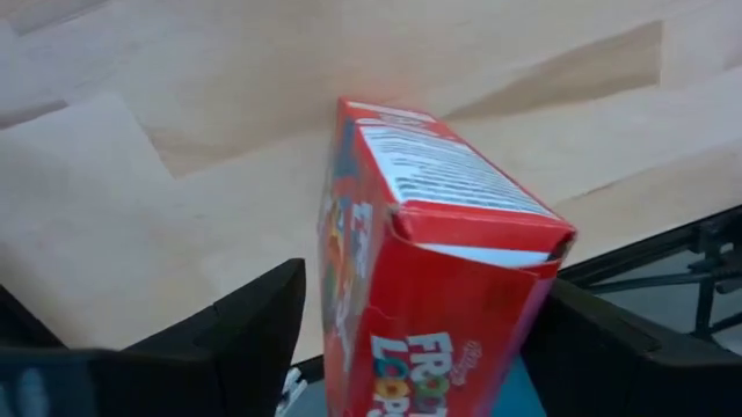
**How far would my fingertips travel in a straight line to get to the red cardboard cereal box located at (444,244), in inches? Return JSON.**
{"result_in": 1.8}

